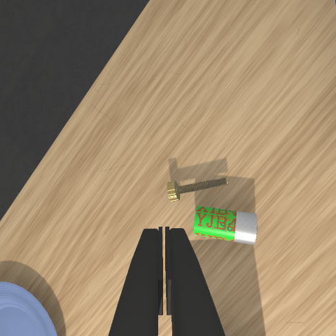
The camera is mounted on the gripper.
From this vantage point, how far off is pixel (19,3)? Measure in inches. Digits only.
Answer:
44.9
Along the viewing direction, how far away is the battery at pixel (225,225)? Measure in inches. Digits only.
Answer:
7.3
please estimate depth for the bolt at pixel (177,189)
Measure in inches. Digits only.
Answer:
8.3
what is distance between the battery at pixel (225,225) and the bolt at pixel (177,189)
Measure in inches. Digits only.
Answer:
2.1
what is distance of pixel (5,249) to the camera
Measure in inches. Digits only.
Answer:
10.9
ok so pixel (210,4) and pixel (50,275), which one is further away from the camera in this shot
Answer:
pixel (50,275)
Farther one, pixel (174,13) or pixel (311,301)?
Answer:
pixel (174,13)
